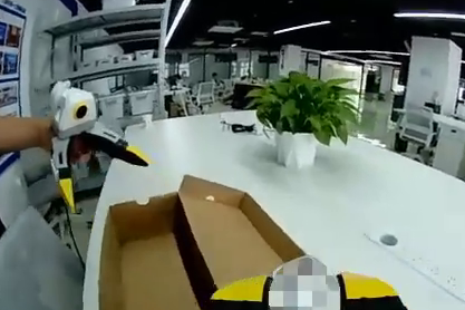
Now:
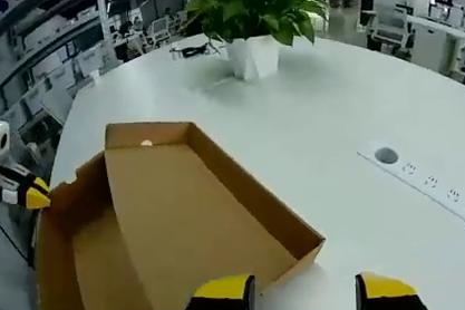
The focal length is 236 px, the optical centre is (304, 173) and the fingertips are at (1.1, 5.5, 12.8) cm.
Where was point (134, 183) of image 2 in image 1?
[203, 223]
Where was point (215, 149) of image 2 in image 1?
[263, 216]
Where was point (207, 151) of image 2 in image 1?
[256, 215]
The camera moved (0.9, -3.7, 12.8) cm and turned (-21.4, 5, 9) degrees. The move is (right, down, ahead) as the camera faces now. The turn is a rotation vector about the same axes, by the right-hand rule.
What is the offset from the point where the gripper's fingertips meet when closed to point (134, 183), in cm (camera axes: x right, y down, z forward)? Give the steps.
Match in image 1: (203, 223)
Lens distortion: too large to triangulate
Estimated depth ≈ 22.9 cm
Right of the camera ≈ -20.4 cm
Down from the camera ≈ 1.2 cm
Offset = (right, down, depth) - fingertips = (-20.4, 1.2, 22.9) - (1.1, 5.5, 12.8) = (-21.5, -4.3, 10.1) cm
Would the fingertips close on that exact spot? no
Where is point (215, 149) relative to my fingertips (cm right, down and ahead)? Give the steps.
Match in image 1: (263, 216)
Lens distortion: too large to triangulate
Estimated depth ≈ 31.3 cm
Right of the camera ≈ -12.4 cm
Down from the camera ≈ -3.3 cm
Offset = (right, down, depth) - fingertips = (-12.4, -3.3, 31.3) - (1.1, 5.5, 12.8) = (-13.5, -8.8, 18.5) cm
Would the fingertips close on that exact spot? no
